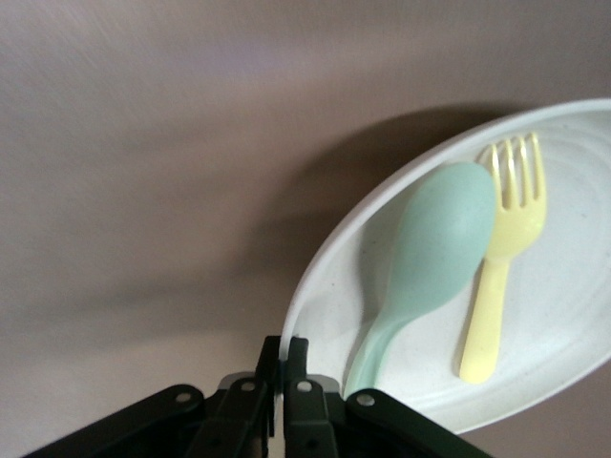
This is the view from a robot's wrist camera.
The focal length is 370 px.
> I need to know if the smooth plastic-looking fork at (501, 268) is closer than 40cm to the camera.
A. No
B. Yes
B.
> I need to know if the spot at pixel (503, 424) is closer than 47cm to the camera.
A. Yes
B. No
A.
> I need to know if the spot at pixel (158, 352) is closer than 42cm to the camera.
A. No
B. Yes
B.
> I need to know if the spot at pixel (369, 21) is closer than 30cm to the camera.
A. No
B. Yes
B.
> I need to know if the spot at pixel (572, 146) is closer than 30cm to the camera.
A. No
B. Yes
B.
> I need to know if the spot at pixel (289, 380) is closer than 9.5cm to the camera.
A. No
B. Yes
A.
